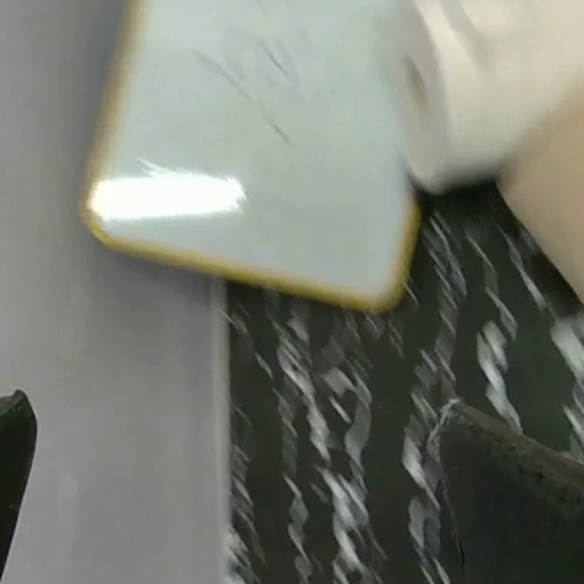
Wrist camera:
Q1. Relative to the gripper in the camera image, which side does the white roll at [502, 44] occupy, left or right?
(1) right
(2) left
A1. (1) right

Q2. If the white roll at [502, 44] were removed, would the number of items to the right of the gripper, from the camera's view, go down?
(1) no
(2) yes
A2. (2) yes

